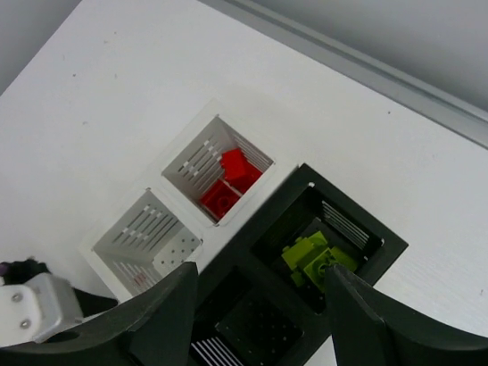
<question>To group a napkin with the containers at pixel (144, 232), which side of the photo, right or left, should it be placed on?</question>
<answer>left</answer>
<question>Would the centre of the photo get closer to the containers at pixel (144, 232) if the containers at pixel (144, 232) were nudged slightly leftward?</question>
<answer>no</answer>
